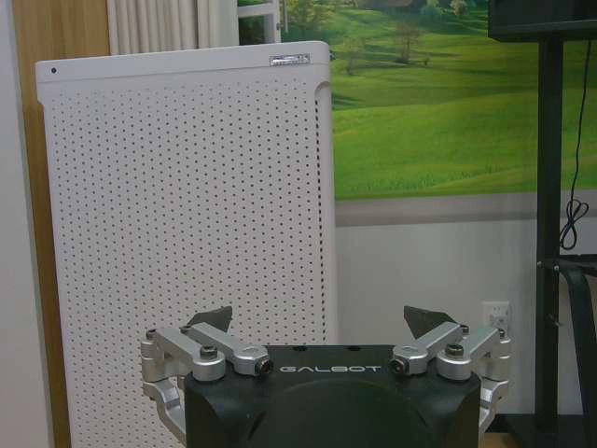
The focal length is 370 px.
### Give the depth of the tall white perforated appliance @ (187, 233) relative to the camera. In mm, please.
693 mm

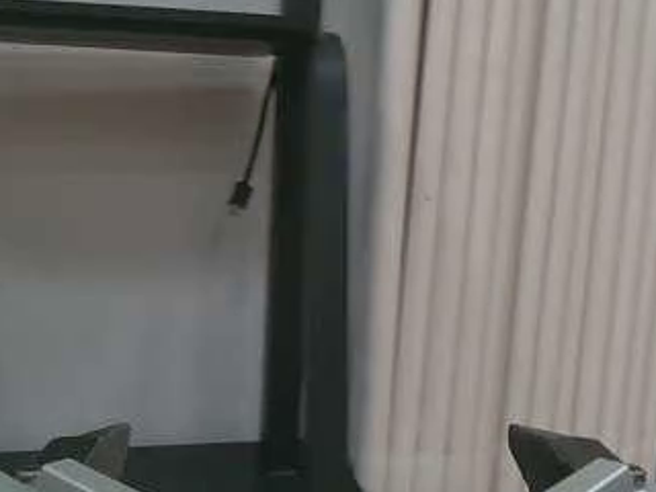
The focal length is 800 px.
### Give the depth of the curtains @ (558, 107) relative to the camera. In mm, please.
907 mm

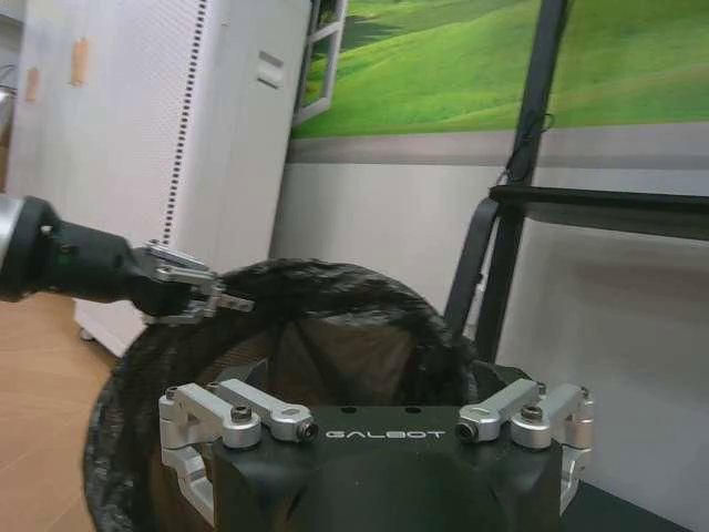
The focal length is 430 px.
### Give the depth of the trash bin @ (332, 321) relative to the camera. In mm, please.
362 mm

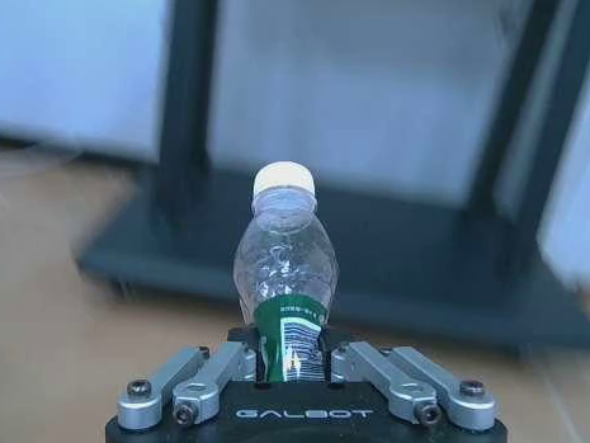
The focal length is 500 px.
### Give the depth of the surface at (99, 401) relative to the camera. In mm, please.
499 mm

